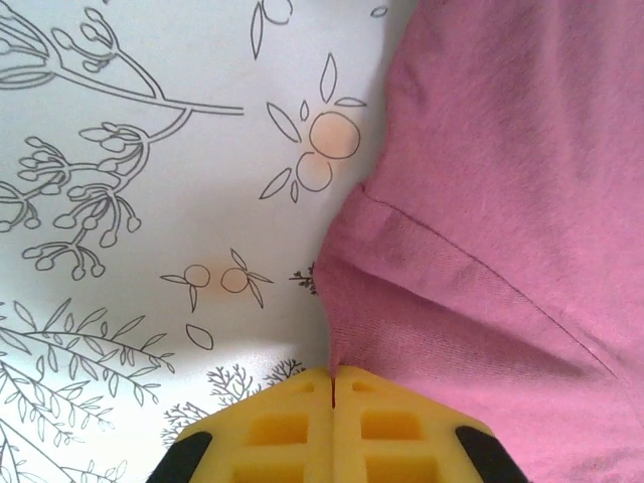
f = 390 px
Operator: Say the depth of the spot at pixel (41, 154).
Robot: About 8.1 cm.
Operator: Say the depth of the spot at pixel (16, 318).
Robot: About 8.8 cm.
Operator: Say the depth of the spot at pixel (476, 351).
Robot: About 11.6 cm.
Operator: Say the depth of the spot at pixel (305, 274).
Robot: About 10.3 cm.
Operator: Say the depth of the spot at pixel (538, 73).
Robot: About 10.2 cm.
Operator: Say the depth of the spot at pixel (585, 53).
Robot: About 10.5 cm.
